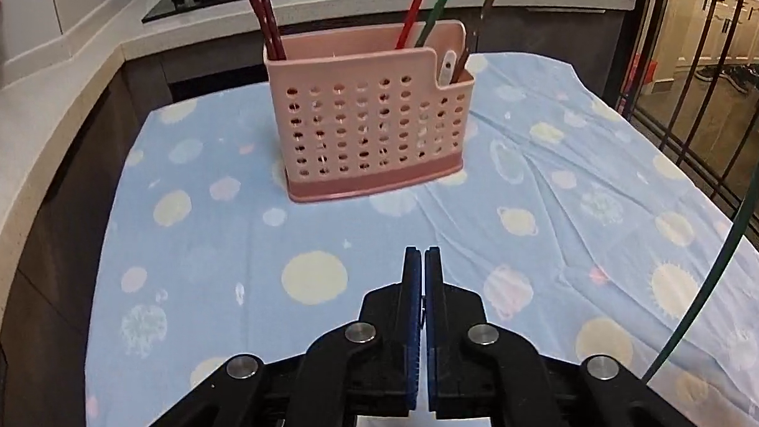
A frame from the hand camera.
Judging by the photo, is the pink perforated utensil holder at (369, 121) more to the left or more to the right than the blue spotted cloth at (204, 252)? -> right
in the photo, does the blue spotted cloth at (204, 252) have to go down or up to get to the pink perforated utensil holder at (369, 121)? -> up
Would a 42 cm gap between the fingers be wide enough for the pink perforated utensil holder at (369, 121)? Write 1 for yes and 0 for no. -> 1
